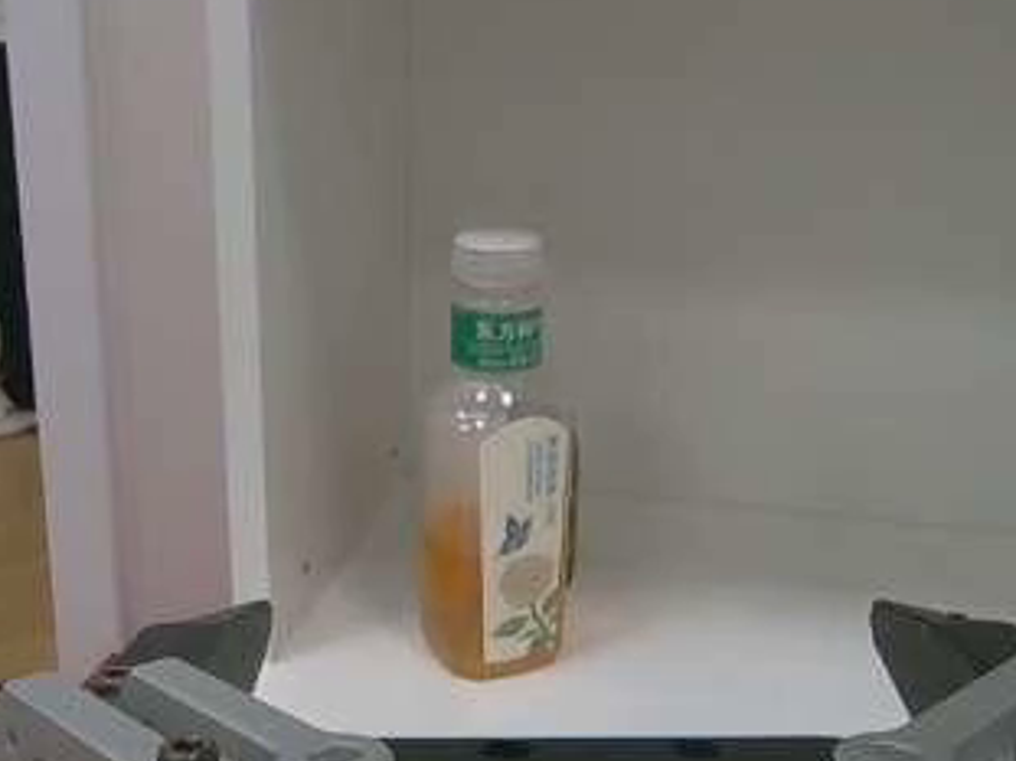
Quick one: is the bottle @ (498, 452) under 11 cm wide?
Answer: yes
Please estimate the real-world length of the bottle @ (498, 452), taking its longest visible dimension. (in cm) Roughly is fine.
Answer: 21
